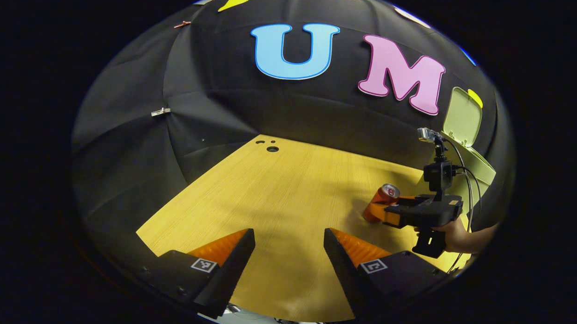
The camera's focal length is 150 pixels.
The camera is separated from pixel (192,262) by 62 mm.
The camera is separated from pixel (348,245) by 105 mm.
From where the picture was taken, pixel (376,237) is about 278 mm away.
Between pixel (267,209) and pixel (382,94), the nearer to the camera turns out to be pixel (267,209).
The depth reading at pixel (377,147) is 555 mm.
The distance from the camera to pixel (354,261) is 78 mm.
